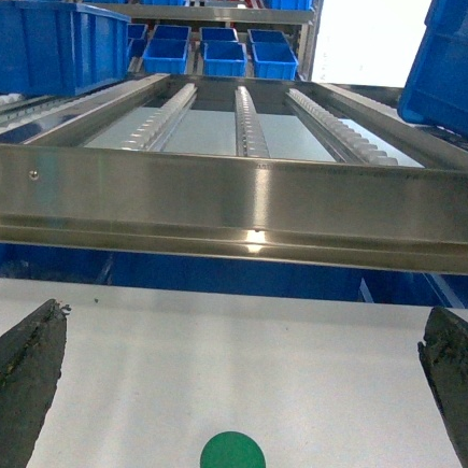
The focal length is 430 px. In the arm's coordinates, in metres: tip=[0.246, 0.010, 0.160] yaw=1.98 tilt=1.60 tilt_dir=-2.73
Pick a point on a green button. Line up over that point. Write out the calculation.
Green button: at (234, 452)
Where the gripper would land: below the picture
Error right in the picture ~ 0.013 m
Error up in the picture ~ 0.074 m
Picture right, in the arm's axes = (cos(yaw), sin(yaw)) = (cos(1.98), sin(1.98)) = (-0.398, 0.917)
Picture up, in the arm's axes = (-sin(yaw), cos(yaw)) = (-0.917, -0.398)
Move = error right * picture right + error up * picture up = 0.013 * (-0.398, 0.917) + 0.074 * (-0.917, -0.398) = (-0.073, -0.018) m
Goal = tip + move = (0.246, 0.010) + (-0.073, -0.018) = (0.173, -0.008) m
Length of the move = sqrt((-0.073)**2 + (-0.018)**2) = 0.075 m
Lined up to begin with (within 0.02 m)? 0.075 >= 0.02, so no
